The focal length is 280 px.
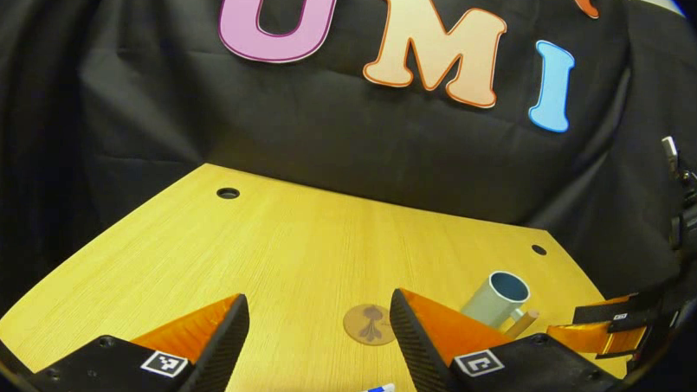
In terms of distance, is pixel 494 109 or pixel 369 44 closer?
pixel 369 44

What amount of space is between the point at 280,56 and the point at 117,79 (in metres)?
0.423

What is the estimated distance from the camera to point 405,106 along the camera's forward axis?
60.3 centimetres

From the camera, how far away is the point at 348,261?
467 mm

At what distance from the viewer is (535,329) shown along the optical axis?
362 mm

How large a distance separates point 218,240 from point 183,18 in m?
0.573

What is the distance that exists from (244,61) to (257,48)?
0.046 metres

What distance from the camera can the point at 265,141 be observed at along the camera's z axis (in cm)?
61.9

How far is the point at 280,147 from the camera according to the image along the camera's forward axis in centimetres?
63.0

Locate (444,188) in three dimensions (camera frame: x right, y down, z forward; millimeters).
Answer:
(258, -22, 712)

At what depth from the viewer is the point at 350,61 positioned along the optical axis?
0.542m

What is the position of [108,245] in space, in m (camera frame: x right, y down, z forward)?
(-0.367, 0.094, 0.304)

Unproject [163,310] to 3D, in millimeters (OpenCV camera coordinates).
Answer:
(-222, 165, 258)

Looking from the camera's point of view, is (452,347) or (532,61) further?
(532,61)

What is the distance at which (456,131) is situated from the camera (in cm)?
63.7

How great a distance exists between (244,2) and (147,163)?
0.503 metres

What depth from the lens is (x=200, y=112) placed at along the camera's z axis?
0.561 metres

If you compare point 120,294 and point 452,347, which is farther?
point 120,294

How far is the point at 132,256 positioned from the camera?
310 millimetres

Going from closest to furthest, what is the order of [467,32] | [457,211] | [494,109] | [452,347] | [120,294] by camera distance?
[452,347] → [120,294] → [467,32] → [494,109] → [457,211]

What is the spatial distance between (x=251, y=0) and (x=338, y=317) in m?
0.705

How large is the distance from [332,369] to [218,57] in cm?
68.6

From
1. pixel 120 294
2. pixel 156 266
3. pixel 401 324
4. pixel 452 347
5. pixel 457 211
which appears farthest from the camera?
pixel 457 211
